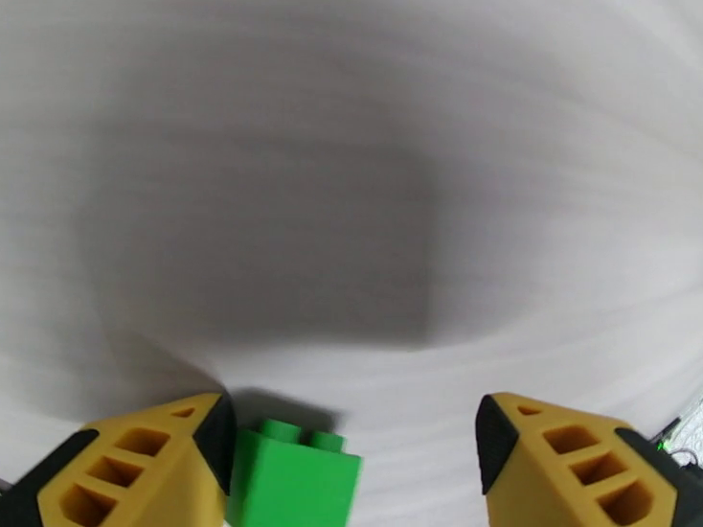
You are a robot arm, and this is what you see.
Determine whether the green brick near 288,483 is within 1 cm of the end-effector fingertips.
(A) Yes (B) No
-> B
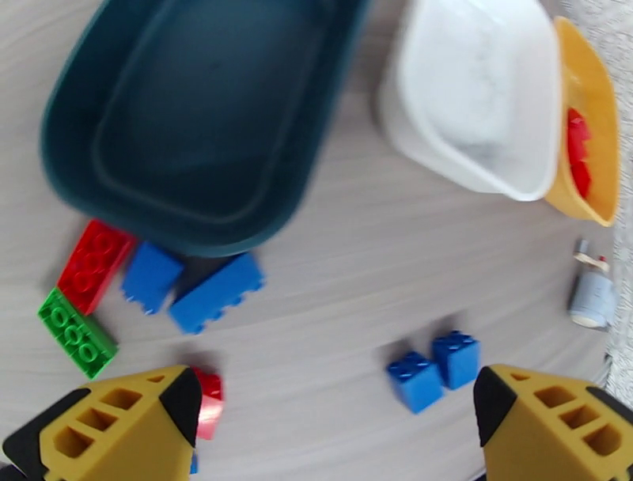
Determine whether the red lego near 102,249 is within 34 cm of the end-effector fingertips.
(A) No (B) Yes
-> B
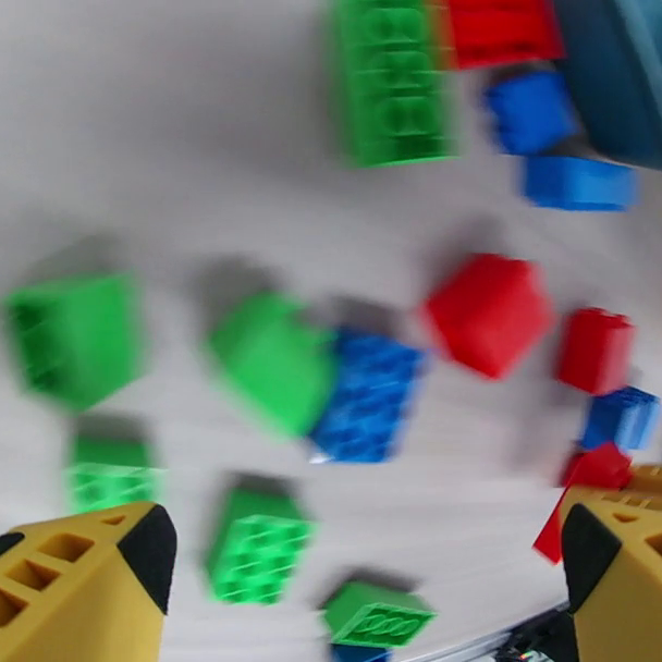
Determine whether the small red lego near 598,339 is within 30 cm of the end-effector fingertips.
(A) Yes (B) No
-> A
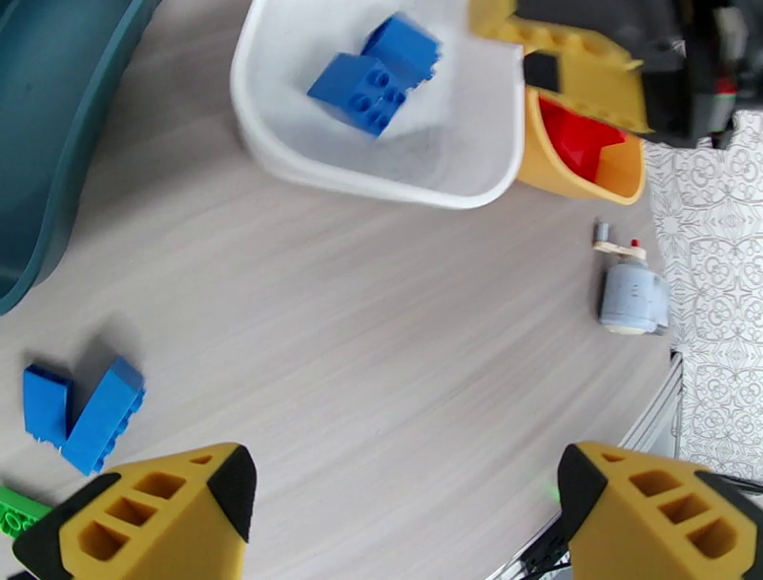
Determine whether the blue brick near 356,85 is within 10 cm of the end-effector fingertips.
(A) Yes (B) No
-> B
